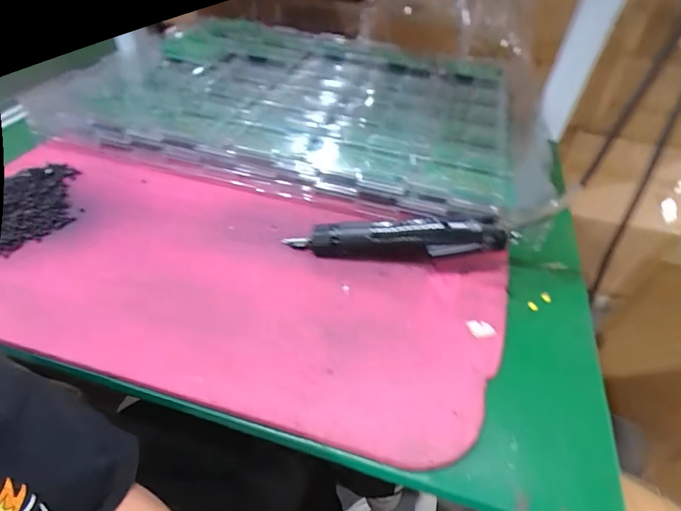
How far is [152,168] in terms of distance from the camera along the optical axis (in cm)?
52.8

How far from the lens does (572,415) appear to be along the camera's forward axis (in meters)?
0.320

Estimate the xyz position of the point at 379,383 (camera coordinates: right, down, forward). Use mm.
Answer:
(32, 106, 331)

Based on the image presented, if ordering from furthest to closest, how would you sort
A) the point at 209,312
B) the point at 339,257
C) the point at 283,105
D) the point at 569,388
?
the point at 283,105
the point at 339,257
the point at 209,312
the point at 569,388

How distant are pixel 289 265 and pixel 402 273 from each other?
11.9 cm

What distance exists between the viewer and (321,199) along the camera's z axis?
1.595ft

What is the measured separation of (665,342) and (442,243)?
0.844 m

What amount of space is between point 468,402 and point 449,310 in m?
0.087

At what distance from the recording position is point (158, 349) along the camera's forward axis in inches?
13.54

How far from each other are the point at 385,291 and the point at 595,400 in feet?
0.639

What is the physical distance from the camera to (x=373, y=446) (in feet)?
0.967

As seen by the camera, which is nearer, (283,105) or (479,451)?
(479,451)

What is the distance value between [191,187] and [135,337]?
0.736 feet

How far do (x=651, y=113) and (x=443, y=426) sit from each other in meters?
1.422

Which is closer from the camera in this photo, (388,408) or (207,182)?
(388,408)

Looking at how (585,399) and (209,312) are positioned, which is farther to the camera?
(209,312)

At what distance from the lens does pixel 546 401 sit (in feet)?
1.070

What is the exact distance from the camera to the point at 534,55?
32.59 inches

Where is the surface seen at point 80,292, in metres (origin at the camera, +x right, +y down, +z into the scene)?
(-0.248, 0.035, 0.384)

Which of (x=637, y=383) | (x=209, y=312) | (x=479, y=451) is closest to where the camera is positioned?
(x=479, y=451)

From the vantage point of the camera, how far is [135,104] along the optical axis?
1.917 ft

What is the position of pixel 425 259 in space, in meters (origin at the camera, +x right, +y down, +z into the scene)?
(0.088, 0.004, 0.413)

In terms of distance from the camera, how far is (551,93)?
613 millimetres
